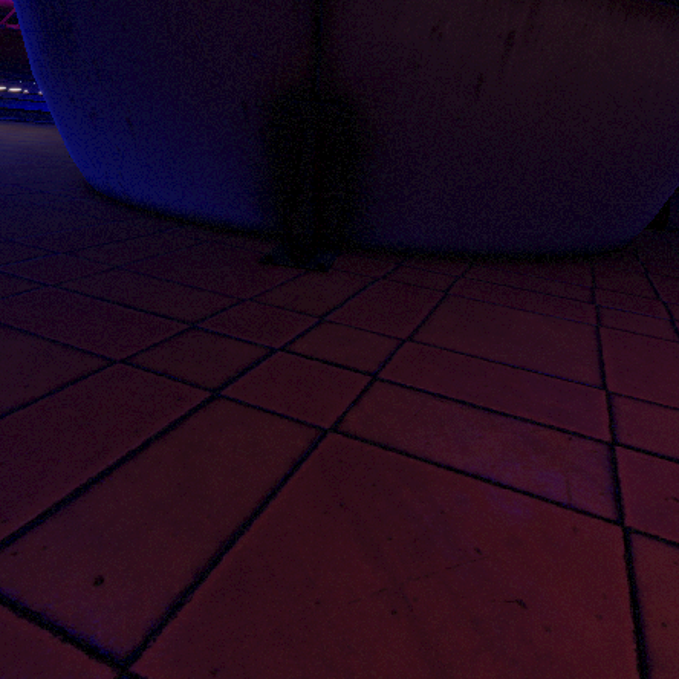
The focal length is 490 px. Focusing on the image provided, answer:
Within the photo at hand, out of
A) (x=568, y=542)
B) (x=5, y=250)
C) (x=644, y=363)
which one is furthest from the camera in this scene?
(x=5, y=250)

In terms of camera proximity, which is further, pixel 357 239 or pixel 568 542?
pixel 357 239

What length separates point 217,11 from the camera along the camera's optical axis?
3196mm

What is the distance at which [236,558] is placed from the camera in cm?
107

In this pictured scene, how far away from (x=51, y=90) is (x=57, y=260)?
2475 mm

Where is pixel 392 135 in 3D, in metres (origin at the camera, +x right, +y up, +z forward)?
(0.35, 1.32, 3.37)

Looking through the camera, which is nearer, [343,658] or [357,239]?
[343,658]

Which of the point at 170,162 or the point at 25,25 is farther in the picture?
the point at 25,25

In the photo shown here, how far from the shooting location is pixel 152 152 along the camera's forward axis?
155 inches

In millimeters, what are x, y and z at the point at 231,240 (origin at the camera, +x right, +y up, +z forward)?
(-810, 717, 3774)

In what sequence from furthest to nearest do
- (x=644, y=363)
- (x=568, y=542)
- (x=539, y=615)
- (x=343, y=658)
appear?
(x=644, y=363) → (x=568, y=542) → (x=539, y=615) → (x=343, y=658)

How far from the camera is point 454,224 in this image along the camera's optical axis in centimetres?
380

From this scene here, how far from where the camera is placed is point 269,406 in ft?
5.52

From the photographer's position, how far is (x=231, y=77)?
11.0ft

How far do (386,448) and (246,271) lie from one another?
1.90 m

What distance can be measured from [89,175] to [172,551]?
4815mm

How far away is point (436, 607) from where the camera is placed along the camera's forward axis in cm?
100

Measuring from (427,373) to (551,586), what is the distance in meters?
1.05

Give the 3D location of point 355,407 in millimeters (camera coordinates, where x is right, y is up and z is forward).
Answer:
(57, -251, 1726)

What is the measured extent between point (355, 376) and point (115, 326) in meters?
1.09

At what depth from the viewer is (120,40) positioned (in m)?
3.56

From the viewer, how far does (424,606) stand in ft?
3.27

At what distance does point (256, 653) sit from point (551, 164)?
3.70 metres
